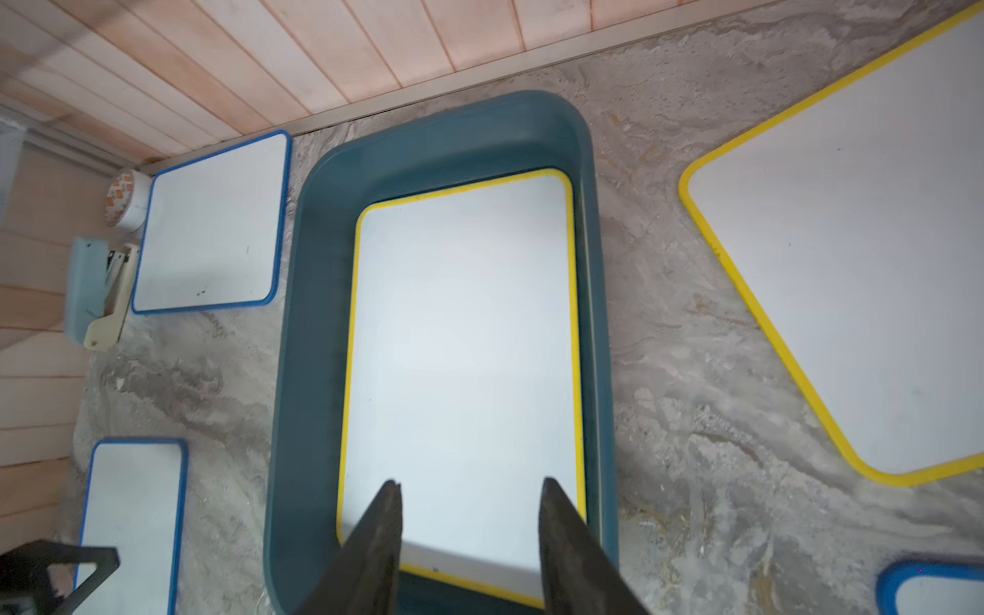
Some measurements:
Query: To get my fingers lined up with the yellow-edged whiteboard @ [463, 346], which way and how far do I move sideways? Use inches.
Result: It comes to 0.4 inches to the left.
Query: The yellow-edged whiteboard @ [463, 346]: how far in front of the fingers, along the direction the hand points? Use inches.
Result: 7.7 inches from the fingertips.
